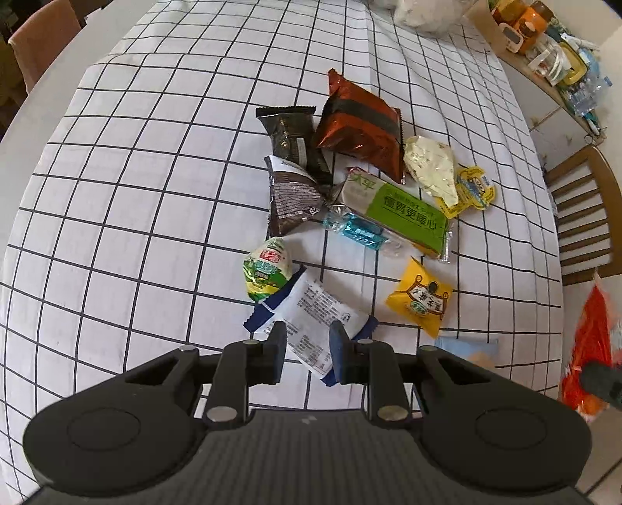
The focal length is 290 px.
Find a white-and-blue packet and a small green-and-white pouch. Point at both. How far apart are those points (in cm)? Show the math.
White-and-blue packet: pixel (311, 311), depth: about 21.1 cm
Small green-and-white pouch: pixel (267, 270), depth: about 20.5 cm
Gap in the image plane: about 4.3 cm
Depth gap = 21.1 - 20.5 = 0.6 cm
Total distance = sqrt(gap in the image plane^2 + depth gap^2) = sqrt(4.3^2 + 0.6^2) = 4.3 cm
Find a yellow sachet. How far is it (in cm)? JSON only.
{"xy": [420, 297], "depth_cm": 22.4}
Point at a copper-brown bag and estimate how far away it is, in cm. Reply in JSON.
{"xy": [360, 124], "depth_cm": 22.1}
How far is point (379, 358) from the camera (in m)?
0.088
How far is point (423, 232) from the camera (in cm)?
24.2
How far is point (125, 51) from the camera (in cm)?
24.3
